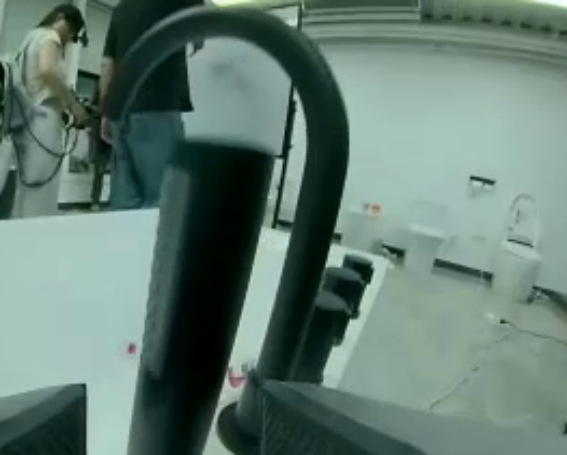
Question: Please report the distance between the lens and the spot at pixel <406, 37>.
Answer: 4.93 meters

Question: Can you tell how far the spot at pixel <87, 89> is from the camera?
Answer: 4.37 meters

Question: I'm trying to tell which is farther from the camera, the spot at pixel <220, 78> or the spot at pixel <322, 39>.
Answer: The spot at pixel <322, 39>

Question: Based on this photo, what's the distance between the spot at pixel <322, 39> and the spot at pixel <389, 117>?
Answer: 1.81 meters

